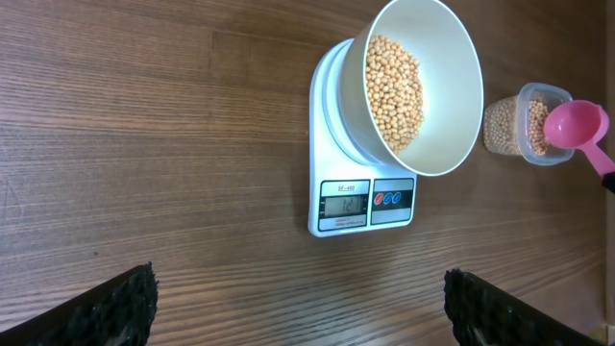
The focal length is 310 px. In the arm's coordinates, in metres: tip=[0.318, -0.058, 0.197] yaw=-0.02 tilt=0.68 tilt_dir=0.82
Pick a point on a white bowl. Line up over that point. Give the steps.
White bowl: pixel (419, 23)
Where the gripper would land: (195, 216)
Gap right in the image ≈ 0.201 m
Gap up in the image ≈ 0.195 m
Image right, in the arm's axes = (cos(yaw), sin(yaw)) = (cos(-0.02), sin(-0.02)) = (1.000, -0.020)
Image up, in the arm's axes = (-sin(yaw), cos(yaw)) = (0.020, 1.000)
Move = gap right × image right + gap up × image up = 0.201 × (1.000, -0.020) + 0.195 × (0.020, 1.000) = (0.205, 0.191) m
Goal = tip + move = (0.318, -0.058) + (0.205, 0.191) = (0.523, 0.133) m
Length of the move = √(0.205² + 0.191²) = 0.280 m
Lined up already (within 0.02 m)? 0.280 ≥ 0.02, so no
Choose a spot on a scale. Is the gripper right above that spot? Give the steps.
Scale: pixel (361, 188)
Where the gripper would land: (195, 216)
Gap right in the image ≈ 0.175 m
Gap up in the image ≈ 0.025 m
Image right, in the arm's axes = (cos(yaw), sin(yaw)) = (cos(-0.02), sin(-0.02)) = (1.000, -0.020)
Image up, in the arm's axes = (-sin(yaw), cos(yaw)) = (0.020, 1.000)
Move = gap right × image right + gap up × image up = 0.175 × (1.000, -0.020) + 0.025 × (0.020, 1.000) = (0.175, 0.022) m
Goal = tip + move = (0.318, -0.058) + (0.175, 0.022) = (0.493, -0.036) m
Length of the move = √(0.175² + 0.022²) = 0.176 m
Lined up (within 0.02 m)? 0.176 ≥ 0.02, so no
